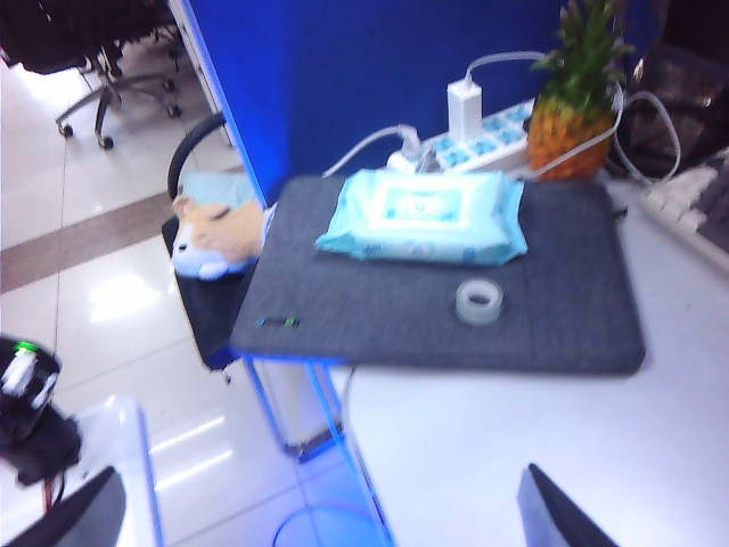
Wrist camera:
extra depth of point (x=93, y=47) over point (x=518, y=98): 170.5 centimetres
camera depth of point (x=522, y=39): 72.5 centimetres
closest between point (x=333, y=260) and point (x=199, y=384): point (x=333, y=260)
distant one of point (x=595, y=256), point (x=635, y=529): point (x=595, y=256)
distance point (x=93, y=47) to point (x=199, y=384): 190.1 centimetres
real distance point (x=595, y=256) to point (x=333, y=260): 29.4 centimetres
